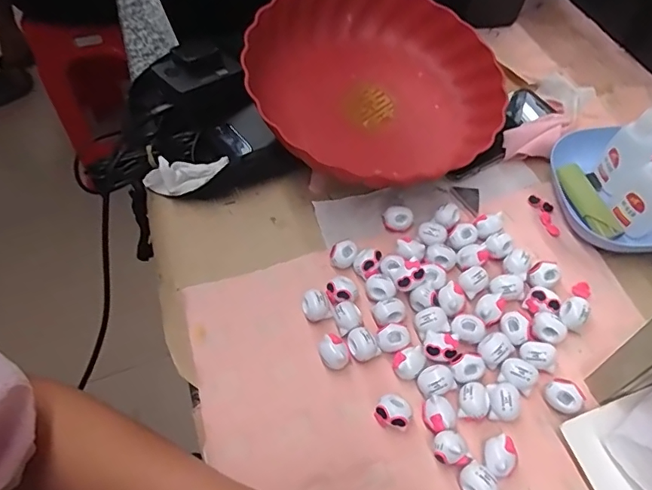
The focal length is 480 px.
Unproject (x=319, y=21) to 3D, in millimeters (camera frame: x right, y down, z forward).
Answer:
(-6, -234, 534)

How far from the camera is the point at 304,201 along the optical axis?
18.67 inches

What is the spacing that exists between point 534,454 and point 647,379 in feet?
0.306

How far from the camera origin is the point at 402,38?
546 mm

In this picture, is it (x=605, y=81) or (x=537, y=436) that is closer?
(x=537, y=436)

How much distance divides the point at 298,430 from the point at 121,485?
0.121 metres

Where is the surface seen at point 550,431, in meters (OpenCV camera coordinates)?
(0.161, 0.133, 0.332)

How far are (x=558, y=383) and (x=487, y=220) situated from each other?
0.151m

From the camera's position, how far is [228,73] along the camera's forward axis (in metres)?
0.518

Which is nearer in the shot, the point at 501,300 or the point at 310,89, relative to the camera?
the point at 501,300

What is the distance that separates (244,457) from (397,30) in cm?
45.9

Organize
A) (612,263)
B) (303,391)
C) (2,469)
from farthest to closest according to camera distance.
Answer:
(612,263), (303,391), (2,469)

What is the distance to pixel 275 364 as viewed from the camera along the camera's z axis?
14.99 inches

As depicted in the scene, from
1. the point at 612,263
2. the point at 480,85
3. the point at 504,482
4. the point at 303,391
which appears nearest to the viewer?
the point at 504,482

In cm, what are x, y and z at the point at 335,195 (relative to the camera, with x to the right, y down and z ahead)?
(1.0, -4.6, 47.3)

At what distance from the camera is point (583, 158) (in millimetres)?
469

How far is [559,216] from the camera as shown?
434 millimetres

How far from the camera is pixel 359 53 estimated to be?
0.541m

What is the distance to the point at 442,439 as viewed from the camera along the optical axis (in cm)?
31.4

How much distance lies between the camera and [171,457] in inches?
12.18

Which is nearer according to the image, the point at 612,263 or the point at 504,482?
the point at 504,482

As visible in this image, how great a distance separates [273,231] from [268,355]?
5.16 inches

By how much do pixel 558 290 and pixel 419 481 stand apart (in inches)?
7.73
